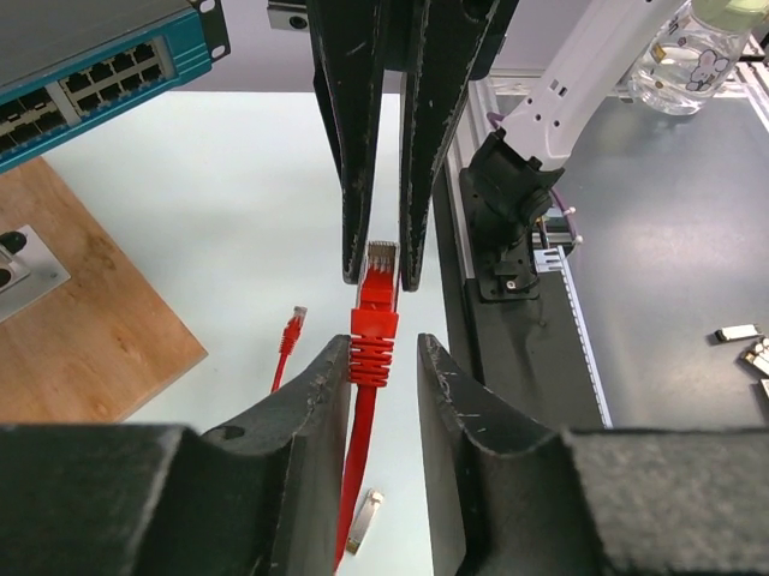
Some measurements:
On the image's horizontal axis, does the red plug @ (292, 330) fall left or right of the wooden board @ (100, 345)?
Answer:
Right
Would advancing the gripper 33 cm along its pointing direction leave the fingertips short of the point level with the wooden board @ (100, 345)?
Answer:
Nope
